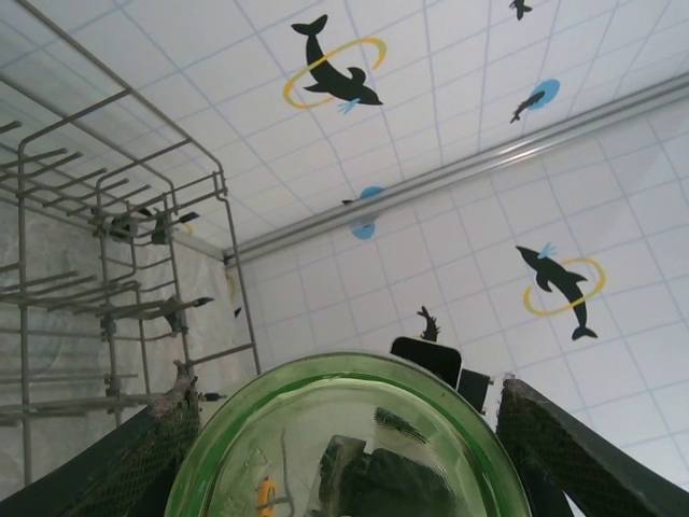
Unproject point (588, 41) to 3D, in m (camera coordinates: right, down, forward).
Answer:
(0.325, -0.290, 0.552)

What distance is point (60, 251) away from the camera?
0.438 m

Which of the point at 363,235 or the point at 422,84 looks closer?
the point at 422,84

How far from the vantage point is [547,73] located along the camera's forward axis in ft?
1.954

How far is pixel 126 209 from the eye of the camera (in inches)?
20.44

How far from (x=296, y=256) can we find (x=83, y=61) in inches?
20.30

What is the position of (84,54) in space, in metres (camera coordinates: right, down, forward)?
(-0.225, -0.179, 0.362)

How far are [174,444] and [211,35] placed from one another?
15.92 inches

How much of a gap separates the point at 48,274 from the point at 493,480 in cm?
46.7

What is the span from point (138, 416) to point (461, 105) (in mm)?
624

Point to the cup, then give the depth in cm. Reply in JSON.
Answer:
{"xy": [345, 442], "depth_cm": 8.9}

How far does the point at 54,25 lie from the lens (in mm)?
337

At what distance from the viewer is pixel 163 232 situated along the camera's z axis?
0.493 meters

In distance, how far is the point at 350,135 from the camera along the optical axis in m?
0.603

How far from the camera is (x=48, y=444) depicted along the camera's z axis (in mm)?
363

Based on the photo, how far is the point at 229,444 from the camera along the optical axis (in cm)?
8.4

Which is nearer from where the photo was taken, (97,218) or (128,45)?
(128,45)
